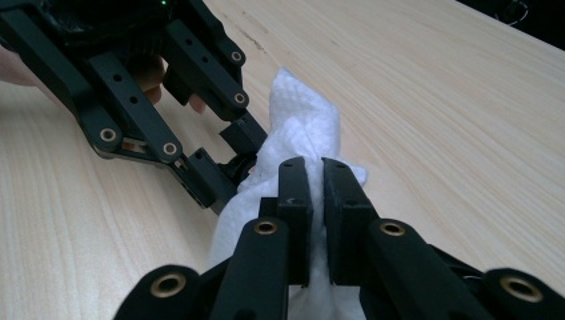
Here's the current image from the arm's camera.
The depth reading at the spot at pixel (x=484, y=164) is 22.6 cm.
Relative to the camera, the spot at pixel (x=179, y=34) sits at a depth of 13.2 cm.
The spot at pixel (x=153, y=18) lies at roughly 12.5 cm from the camera.
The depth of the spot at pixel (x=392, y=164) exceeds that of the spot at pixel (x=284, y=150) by 11.4 cm.
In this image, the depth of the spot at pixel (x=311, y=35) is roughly 33.6 cm.
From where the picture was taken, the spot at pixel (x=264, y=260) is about 5.6 cm away.
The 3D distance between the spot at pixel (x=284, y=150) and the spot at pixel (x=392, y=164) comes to 14.1 cm.
